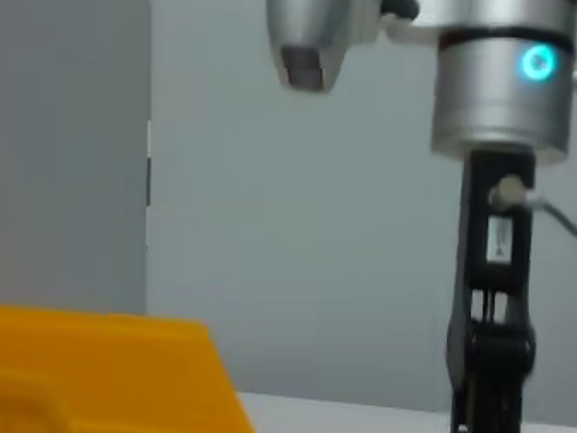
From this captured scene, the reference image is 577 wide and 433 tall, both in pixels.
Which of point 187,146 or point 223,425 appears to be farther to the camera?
point 187,146

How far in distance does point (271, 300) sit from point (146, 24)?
281 millimetres

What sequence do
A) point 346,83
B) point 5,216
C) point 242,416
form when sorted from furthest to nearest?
point 346,83 > point 5,216 > point 242,416

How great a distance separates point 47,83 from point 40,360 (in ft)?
0.893

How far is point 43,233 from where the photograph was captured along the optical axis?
2.618ft

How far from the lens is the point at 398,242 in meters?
0.958

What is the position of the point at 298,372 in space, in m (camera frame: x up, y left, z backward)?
(-0.143, -0.009, -0.971)

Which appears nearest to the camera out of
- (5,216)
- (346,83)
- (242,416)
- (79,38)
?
(242,416)

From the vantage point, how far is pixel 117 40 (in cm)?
89.9

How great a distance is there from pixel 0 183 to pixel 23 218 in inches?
1.54

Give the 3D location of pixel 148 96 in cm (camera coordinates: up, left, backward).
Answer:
(11.2, 13.0, -95.9)

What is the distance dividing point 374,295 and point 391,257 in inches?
1.49

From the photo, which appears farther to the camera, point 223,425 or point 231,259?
point 231,259

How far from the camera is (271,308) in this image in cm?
96.9

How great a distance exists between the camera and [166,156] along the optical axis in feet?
3.176

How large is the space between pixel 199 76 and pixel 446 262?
0.924 ft

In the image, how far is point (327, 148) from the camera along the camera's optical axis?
95.7cm

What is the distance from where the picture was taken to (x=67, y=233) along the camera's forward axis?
83.2 centimetres

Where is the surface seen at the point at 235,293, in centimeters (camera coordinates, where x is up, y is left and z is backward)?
(-7.2, 4.9, -97.1)

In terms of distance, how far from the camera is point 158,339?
0.570 metres

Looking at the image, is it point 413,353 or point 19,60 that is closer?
point 19,60

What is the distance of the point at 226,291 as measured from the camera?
0.971 m

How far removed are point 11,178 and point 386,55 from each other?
1.218 ft
